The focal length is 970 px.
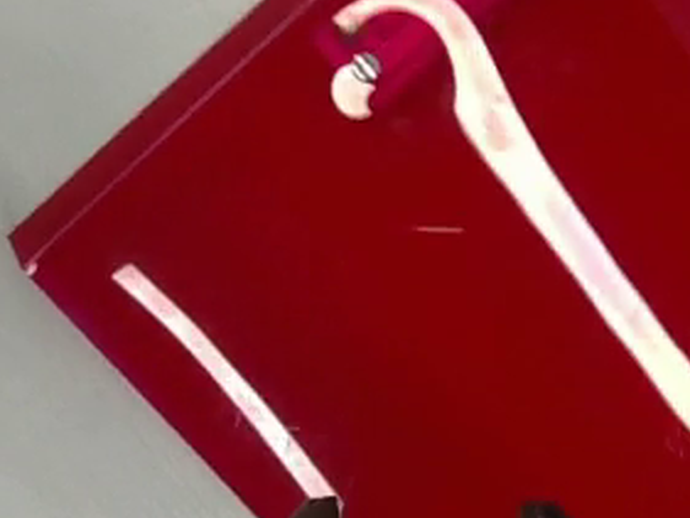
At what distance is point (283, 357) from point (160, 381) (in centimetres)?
3.7

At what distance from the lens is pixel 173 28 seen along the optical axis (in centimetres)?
29.4

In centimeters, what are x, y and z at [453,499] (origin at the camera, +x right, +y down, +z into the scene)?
(3.1, 7.0, 27.4)

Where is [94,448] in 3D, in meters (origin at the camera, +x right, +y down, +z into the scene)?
(-0.074, 0.056, 0.288)

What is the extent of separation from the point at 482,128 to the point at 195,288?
9.4 cm

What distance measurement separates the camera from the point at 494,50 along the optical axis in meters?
0.279

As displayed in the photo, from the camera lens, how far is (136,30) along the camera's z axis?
295 mm

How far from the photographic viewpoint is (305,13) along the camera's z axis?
0.927 ft

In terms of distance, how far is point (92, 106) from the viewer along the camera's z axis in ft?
0.968

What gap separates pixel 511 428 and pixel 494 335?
0.090 feet

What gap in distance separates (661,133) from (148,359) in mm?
161

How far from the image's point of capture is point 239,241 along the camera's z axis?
286 mm

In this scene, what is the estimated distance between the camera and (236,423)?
28.2 cm

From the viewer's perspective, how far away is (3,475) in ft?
0.956

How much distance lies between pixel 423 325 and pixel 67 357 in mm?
105

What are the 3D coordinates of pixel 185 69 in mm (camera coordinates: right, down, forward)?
(-45, -54, 293)

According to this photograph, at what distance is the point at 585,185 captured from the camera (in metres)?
0.274

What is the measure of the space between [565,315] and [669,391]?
0.037m
